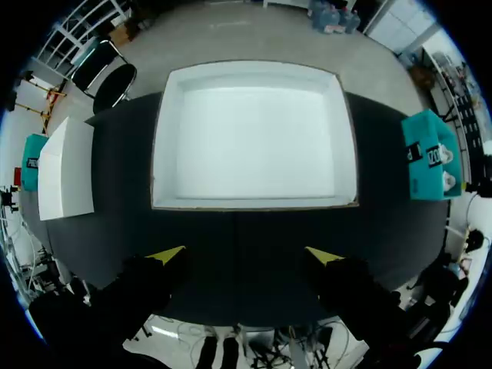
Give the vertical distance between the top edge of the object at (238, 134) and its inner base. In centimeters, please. 9.7 centimeters
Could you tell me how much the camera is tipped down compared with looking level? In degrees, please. 88 deg
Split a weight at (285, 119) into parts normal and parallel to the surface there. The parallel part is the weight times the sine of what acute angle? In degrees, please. 0 deg
